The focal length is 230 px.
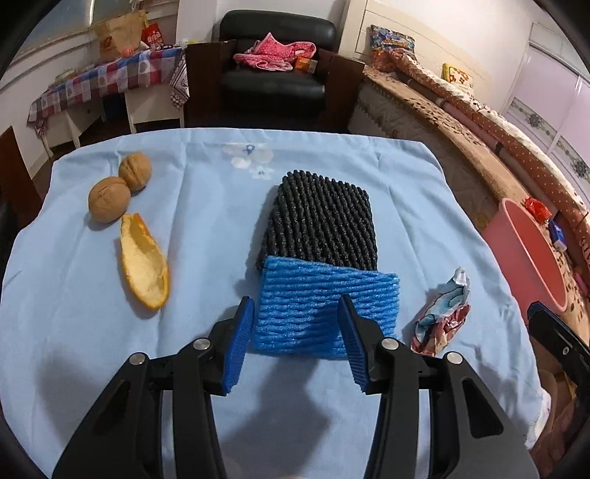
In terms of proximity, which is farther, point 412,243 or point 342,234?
point 412,243

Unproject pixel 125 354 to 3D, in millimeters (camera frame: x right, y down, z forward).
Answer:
(-98, 64, 91)

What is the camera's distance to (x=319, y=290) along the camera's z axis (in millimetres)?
121

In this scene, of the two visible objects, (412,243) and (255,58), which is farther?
(255,58)

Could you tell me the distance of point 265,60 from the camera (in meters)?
0.940

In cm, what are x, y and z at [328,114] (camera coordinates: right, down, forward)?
(17.7, -70.6, 109.5)

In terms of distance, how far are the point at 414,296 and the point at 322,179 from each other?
11.8 cm

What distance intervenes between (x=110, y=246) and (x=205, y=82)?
1.120m

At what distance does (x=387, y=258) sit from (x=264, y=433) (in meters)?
0.152

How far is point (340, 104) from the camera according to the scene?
1.051 meters

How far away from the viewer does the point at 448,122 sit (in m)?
0.579

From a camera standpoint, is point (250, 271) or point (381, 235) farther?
point (381, 235)

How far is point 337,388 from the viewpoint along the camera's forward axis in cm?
10.8

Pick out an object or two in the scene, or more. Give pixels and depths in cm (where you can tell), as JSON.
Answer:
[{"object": "bench", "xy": [206, 236], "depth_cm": 15.0}, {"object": "blue foam net", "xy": [324, 305]}]

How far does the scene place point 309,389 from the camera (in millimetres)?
105

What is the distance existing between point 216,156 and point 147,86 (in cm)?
118.3

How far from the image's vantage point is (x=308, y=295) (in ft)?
0.392

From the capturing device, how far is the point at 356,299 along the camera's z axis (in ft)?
0.405
